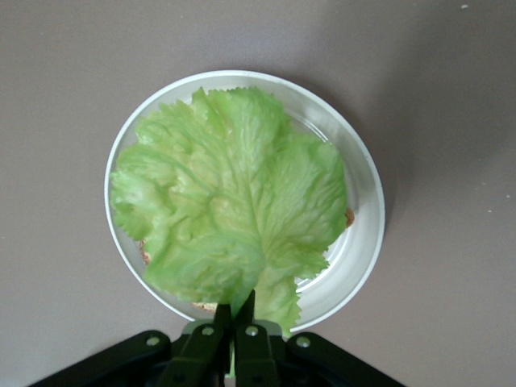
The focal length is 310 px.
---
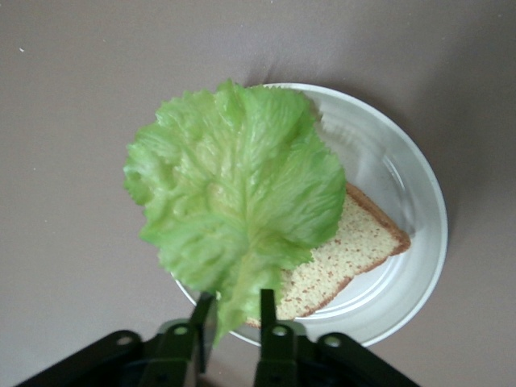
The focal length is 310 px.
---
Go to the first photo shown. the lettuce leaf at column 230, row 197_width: 0.106 m
